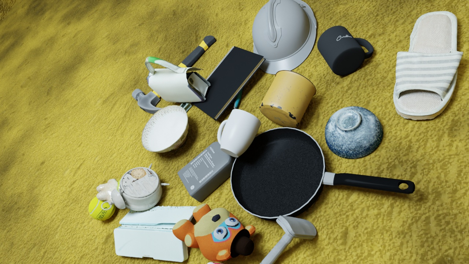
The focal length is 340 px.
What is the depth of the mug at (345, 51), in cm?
77.6
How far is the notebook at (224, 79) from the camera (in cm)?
92.1
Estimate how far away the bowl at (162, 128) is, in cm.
90.4
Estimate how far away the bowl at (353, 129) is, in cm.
67.4
